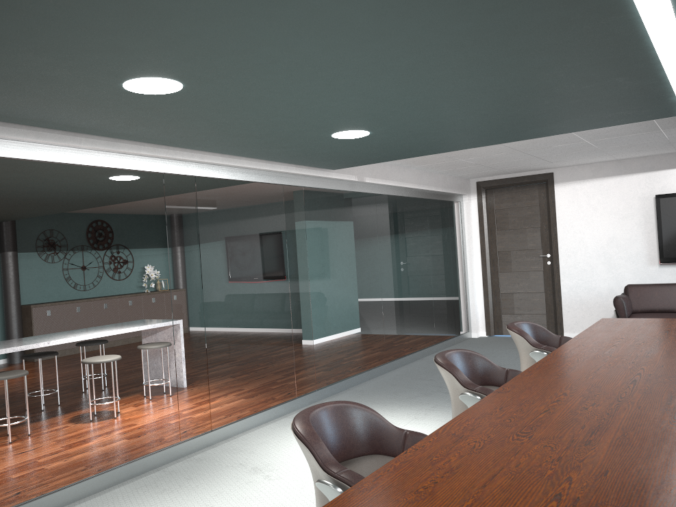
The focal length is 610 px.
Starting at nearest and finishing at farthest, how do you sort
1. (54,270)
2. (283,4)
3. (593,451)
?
(593,451) < (283,4) < (54,270)

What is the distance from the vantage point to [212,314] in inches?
170

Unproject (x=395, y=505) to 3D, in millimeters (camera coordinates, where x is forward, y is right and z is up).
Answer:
(1333, 126, -554)

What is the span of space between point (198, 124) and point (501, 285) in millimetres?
5906

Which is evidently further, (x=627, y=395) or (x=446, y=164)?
(x=446, y=164)

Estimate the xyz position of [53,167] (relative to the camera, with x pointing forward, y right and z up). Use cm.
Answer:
(442, -207, 63)

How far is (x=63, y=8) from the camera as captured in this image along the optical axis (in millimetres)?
1771

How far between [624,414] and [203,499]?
2.26 m

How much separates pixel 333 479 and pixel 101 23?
1.55 m

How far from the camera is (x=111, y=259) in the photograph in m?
10.4

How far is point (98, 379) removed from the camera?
23.2 ft

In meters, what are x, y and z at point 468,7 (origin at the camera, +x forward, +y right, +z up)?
(1.95, 0.42, 0.79)

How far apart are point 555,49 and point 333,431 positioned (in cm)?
172

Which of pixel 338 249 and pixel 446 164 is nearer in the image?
pixel 338 249

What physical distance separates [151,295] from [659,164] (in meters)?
8.05

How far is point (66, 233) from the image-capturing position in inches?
385

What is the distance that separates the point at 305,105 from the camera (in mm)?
3095

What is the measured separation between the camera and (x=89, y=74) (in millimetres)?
2379

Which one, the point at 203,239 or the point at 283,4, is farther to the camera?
the point at 203,239

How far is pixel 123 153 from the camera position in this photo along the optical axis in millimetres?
3735

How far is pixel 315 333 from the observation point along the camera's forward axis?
5345 millimetres

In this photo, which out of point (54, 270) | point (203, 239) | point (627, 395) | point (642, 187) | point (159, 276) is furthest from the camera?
point (159, 276)

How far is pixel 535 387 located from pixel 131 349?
27.1ft
